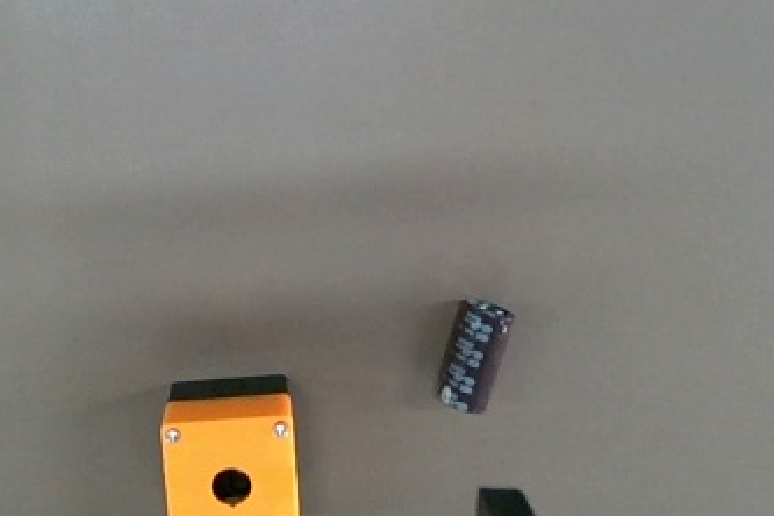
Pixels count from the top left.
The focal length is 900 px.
Measured across, the small black cylinder @ 475,354 comes to 3.2 centimeters.
From where the picture was taken, the small black cylinder @ 475,354 is about 52.7 centimeters away.
At full length, the small black cylinder @ 475,354 measures close to 6.8 centimeters.
